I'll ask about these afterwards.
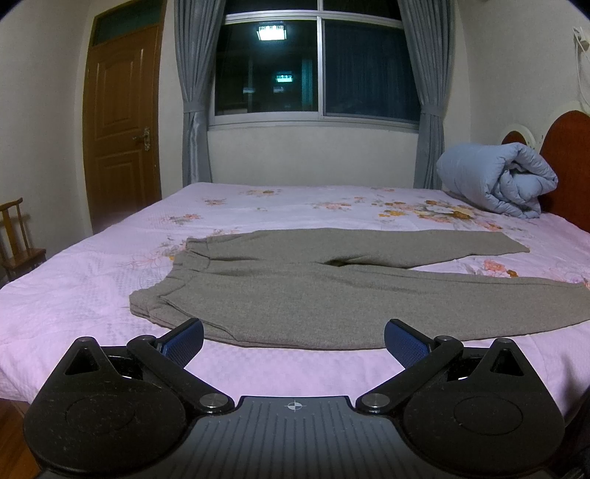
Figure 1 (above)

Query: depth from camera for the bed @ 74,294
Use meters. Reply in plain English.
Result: Roughly 0.355 m.
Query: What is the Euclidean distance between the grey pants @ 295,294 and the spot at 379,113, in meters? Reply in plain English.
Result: It's about 1.887 m.
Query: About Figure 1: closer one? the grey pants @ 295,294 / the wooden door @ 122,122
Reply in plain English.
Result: Pretty sure it's the grey pants.
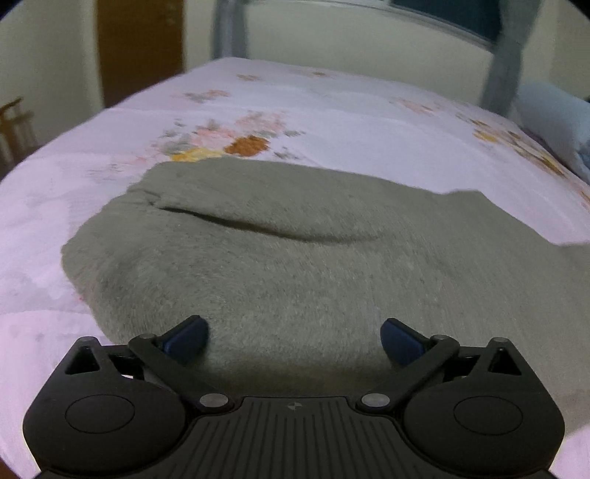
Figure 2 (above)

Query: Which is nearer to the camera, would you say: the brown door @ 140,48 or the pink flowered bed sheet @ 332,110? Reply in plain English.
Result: The pink flowered bed sheet.
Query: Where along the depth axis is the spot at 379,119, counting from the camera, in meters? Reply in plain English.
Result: Depth: 0.448 m.
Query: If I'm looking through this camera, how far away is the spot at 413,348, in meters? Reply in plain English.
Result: 0.104 m.
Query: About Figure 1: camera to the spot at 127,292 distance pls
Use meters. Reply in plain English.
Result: Its depth is about 0.382 m.
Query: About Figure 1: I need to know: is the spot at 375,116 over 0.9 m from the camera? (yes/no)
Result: yes
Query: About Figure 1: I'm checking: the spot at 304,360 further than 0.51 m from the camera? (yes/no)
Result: no
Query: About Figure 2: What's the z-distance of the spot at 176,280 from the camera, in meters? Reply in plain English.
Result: Approximately 0.149 m.
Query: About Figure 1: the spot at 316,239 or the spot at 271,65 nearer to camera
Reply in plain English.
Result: The spot at 316,239 is the nearer one.
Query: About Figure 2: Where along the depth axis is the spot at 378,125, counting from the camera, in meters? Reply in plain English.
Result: Maybe 0.420 m.
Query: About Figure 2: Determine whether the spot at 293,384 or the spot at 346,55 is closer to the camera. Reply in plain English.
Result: The spot at 293,384 is in front.
